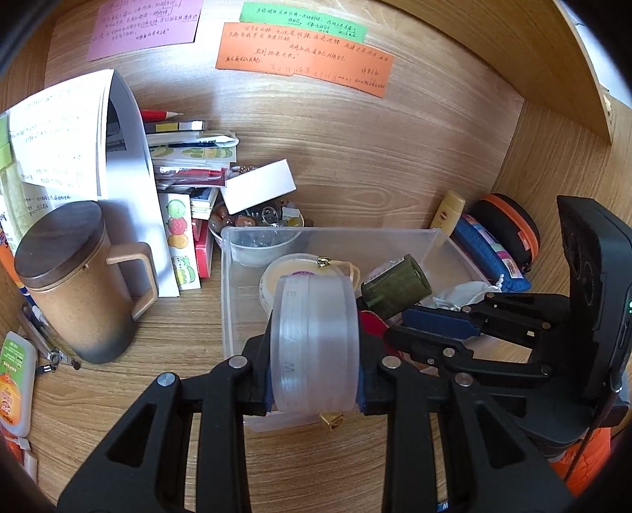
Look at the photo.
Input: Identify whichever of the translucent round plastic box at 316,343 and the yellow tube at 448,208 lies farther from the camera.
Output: the yellow tube
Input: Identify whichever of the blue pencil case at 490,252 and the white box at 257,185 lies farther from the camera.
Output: the blue pencil case
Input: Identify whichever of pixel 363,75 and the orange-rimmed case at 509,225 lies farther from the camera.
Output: the orange-rimmed case at 509,225
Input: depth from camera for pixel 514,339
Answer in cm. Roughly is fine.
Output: 11 cm
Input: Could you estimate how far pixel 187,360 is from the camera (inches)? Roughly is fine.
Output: 7 in
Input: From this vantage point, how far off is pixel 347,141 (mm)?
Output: 290 mm
